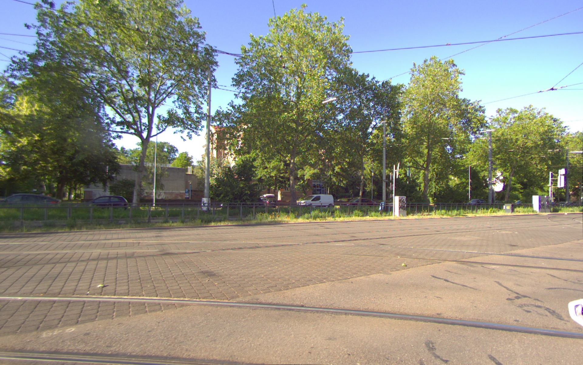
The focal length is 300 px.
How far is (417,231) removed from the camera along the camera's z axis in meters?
11.5

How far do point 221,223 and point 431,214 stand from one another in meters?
14.7

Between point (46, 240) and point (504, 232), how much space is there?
1519 cm

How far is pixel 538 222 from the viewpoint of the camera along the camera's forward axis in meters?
16.5

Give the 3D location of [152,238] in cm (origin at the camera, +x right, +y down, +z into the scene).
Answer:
(-418, 151, 886)

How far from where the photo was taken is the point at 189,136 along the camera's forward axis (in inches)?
1186

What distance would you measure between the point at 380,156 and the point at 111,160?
113 feet

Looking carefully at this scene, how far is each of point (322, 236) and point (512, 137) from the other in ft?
175

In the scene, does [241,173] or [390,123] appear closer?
[241,173]

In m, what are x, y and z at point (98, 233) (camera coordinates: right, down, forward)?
(-6.18, 1.48, 9.47)

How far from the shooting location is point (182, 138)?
29251mm

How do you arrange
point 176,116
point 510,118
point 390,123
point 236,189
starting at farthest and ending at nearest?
1. point 510,118
2. point 390,123
3. point 176,116
4. point 236,189

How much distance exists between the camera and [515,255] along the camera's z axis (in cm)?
718

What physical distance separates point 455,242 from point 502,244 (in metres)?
1.34

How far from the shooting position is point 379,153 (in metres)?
33.9

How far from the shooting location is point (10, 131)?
103 ft

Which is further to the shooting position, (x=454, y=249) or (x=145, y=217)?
(x=145, y=217)

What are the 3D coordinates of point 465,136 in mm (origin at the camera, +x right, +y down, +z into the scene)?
(23037, -6228, 40118)

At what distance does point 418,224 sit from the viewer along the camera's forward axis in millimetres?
14291

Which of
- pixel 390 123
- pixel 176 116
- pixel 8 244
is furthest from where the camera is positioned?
pixel 390 123

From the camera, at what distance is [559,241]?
31.5 feet

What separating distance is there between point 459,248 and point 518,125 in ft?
165

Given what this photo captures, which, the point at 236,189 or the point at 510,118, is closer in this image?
the point at 236,189
